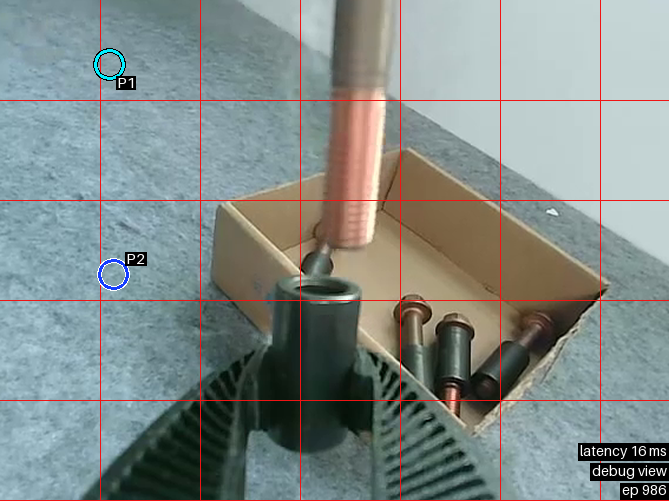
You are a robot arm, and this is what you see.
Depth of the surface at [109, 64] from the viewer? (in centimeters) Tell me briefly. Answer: 45.7 centimetres from the camera.
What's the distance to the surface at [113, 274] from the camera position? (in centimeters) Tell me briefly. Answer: About 27.7 centimetres.
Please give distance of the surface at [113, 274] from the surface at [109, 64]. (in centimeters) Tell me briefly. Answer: Estimated: 25.9 centimetres.
